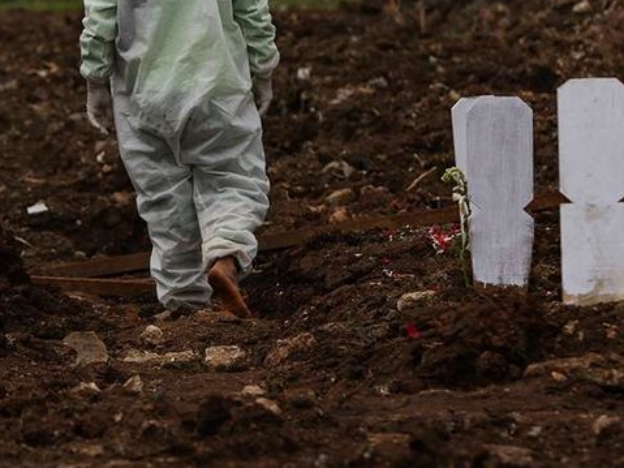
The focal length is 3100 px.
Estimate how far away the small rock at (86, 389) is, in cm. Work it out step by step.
Opposite edges: (72, 387), (101, 390)
True size ≈ 7.6 cm
Size in the image = √((101 − 72)² + (390 − 387)²) = 29 px
Depth = focal length × true size / size in the image = 3100 × 7.6 / 29 = 812.4 cm
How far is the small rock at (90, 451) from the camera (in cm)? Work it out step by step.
Opposite edges: (73, 450), (104, 450)
True size ≈ 6.9 cm
Size in the image = 104 − 73 = 31 px
Depth = focal length × true size / size in the image = 3100 × 6.9 / 31 = 690.0 cm
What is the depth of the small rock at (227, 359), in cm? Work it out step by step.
Opposite edges: (203, 357), (246, 357)
True size ≈ 13.0 cm
Size in the image = 246 − 203 = 43 px
Depth = focal length × true size / size in the image = 3100 × 13.0 / 43 = 937.2 cm
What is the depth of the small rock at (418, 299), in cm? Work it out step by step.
Opposite edges: (395, 305), (434, 291)
True size ≈ 12.3 cm
Size in the image = √((434 − 395)² + (305 − 291)²) = 41 px
Depth = focal length × true size / size in the image = 3100 × 12.3 / 41 = 930.0 cm
